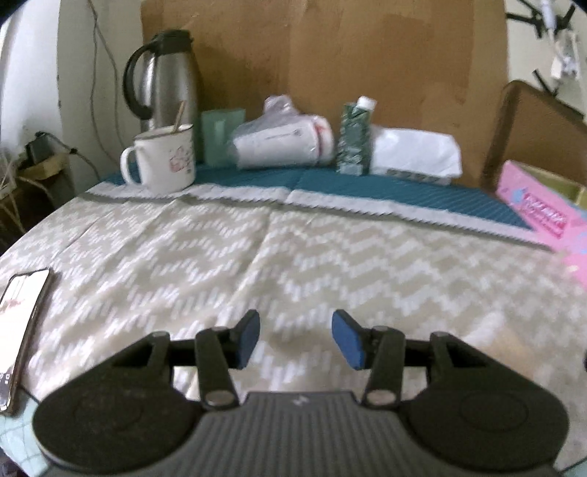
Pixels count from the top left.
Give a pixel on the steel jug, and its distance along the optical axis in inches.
(x=169, y=80), 14 inches
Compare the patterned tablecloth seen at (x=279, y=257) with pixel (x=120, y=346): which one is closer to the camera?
pixel (x=120, y=346)
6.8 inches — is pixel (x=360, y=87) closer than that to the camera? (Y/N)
N
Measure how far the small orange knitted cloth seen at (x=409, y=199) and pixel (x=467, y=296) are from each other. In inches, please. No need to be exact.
I don't see the small orange knitted cloth anywhere in the frame.
